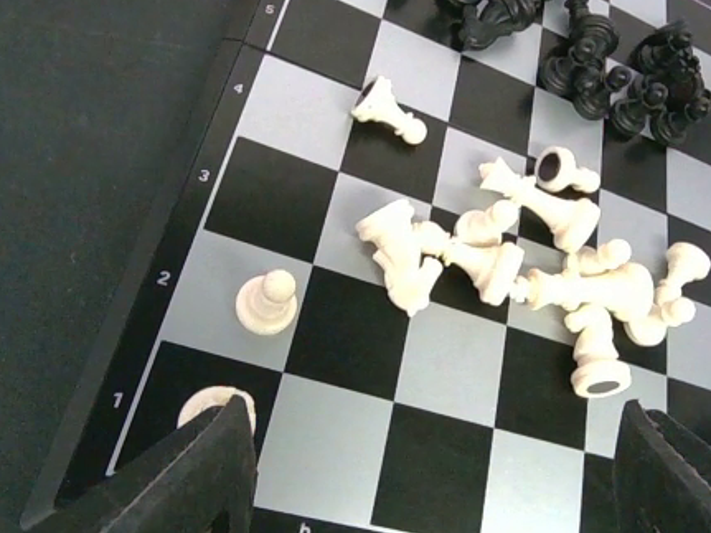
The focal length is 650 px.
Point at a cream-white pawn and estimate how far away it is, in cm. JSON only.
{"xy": [268, 306], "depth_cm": 16.6}
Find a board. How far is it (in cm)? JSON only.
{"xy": [436, 464], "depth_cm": 17.6}
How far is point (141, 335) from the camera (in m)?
0.159
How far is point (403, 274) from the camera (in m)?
0.185
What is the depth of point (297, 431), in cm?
16.5
